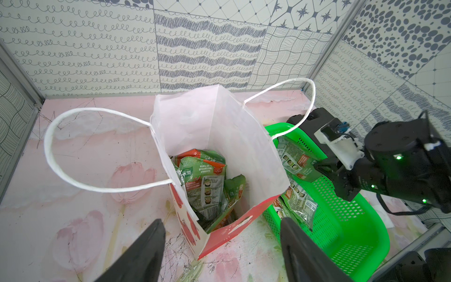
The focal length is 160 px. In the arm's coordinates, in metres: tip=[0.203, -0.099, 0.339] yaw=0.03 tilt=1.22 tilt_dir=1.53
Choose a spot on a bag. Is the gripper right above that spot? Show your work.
Bag: pixel (201, 119)
Going straight down, the gripper lands at: (194, 273)
Offset right in the image ~ -0.022 m (measured parallel to the ground, though from here the point appears right of the landing spot)
Offset up in the image ~ 0.223 m
Image right, in the arm's axes = (cos(yaw), sin(yaw)) = (cos(0.03), sin(0.03)) = (1.000, 0.030)
Image up, in the arm's axes = (-sin(yaw), cos(yaw)) = (-0.030, 1.000)
Move = offset right * image right + offset up * image up = -0.022 * (1.000, 0.030) + 0.223 * (-0.030, 1.000) = (-0.029, 0.222) m
New position = tip + move = (0.203, -0.099) + (-0.029, 0.222) = (0.174, 0.123) m
Distance to move = sqrt((-0.029)**2 + 0.222**2) = 0.224 m
Lined up (within 0.02 m)? 0.224 >= 0.02, so no
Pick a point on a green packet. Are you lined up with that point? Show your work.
Green packet: pixel (298, 161)
Going straight down, the gripper lands at: (194, 273)
Offset right in the image ~ 0.246 m
Offset up in the image ~ 0.216 m
Image right, in the arm's axes = (cos(yaw), sin(yaw)) = (cos(0.03), sin(0.03)) = (1.000, 0.030)
Image up, in the arm's axes = (-sin(yaw), cos(yaw)) = (-0.030, 1.000)
Move = offset right * image right + offset up * image up = 0.246 * (1.000, 0.030) + 0.216 * (-0.030, 1.000) = (0.240, 0.223) m
New position = tip + move = (0.203, -0.099) + (0.240, 0.223) = (0.443, 0.124) m
Distance to move = sqrt(0.240**2 + 0.223**2) = 0.328 m
Lined up (within 0.02 m)? 0.328 >= 0.02, so no
